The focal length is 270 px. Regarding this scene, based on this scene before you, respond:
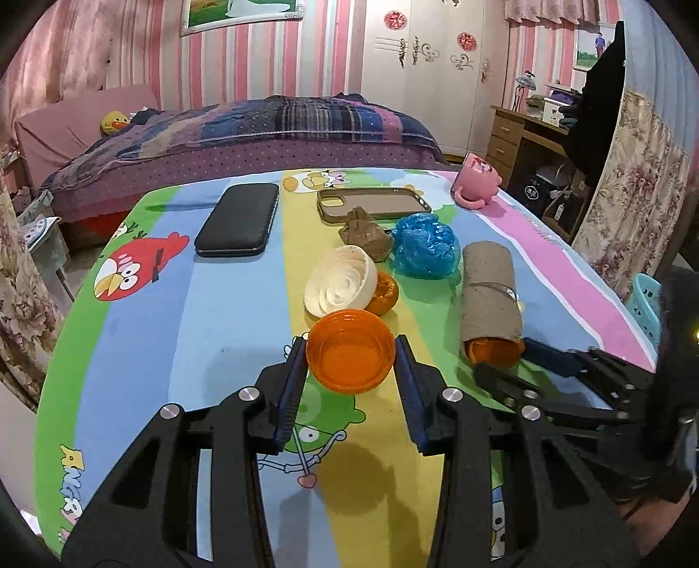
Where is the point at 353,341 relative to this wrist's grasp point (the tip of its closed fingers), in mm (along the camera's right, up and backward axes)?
(2, 4, -1)

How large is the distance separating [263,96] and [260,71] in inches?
12.19

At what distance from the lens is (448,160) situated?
99.11 inches

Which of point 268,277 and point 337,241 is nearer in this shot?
point 268,277

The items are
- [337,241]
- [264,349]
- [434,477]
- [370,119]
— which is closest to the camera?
[434,477]

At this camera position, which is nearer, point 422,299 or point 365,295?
point 365,295

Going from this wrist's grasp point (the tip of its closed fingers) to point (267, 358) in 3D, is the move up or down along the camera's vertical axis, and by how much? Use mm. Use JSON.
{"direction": "down", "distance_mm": 22}

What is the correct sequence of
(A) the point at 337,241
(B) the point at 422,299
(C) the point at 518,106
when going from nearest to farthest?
(B) the point at 422,299 < (A) the point at 337,241 < (C) the point at 518,106

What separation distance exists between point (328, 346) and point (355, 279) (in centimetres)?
8.0

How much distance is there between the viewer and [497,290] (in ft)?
0.635

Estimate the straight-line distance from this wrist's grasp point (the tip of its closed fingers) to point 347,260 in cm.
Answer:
9.3

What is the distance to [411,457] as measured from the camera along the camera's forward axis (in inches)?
5.17

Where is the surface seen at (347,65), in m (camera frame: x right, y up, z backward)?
(-0.017, 2.291, -2.246)

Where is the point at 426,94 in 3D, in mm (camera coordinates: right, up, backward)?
(725, 1742, -2053)

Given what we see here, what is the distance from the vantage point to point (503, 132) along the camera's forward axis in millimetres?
1730

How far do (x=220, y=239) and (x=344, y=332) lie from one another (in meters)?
0.197

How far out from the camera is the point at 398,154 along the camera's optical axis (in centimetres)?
105.4

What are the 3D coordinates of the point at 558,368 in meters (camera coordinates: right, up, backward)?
(0.155, -0.067, -0.148)

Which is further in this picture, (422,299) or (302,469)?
(422,299)

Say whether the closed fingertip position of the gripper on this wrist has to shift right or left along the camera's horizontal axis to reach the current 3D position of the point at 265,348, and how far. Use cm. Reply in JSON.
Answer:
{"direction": "left", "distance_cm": 6.0}

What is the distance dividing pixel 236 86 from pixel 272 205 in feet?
9.536

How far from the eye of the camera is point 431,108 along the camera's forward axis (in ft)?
7.073

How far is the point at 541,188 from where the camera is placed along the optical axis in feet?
5.082

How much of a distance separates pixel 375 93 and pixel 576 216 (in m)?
1.921

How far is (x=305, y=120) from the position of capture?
95.8cm

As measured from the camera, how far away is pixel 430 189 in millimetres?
431

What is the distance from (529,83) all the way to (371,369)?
256.5 cm
